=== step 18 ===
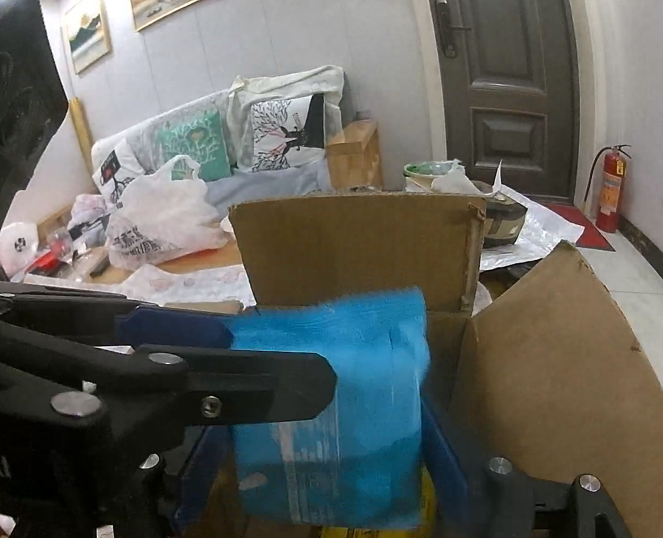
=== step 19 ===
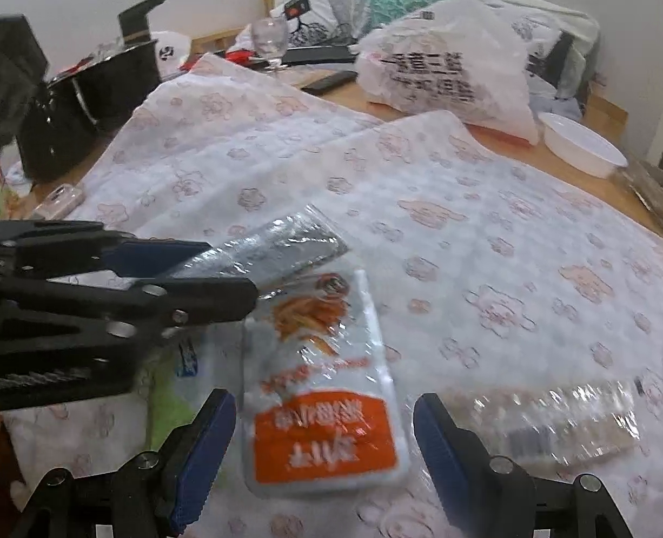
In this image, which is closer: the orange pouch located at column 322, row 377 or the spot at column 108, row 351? spot at column 108, row 351
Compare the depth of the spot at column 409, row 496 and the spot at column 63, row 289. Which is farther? spot at column 409, row 496
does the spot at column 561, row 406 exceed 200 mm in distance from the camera no
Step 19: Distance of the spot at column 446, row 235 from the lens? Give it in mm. 221
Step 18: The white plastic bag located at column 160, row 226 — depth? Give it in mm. 509
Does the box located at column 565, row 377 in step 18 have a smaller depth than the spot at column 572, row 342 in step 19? yes
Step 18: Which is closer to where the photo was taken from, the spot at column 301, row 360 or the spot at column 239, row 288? spot at column 301, row 360
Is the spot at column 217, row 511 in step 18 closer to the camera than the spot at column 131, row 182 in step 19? yes
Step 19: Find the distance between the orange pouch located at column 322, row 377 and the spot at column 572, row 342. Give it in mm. 151
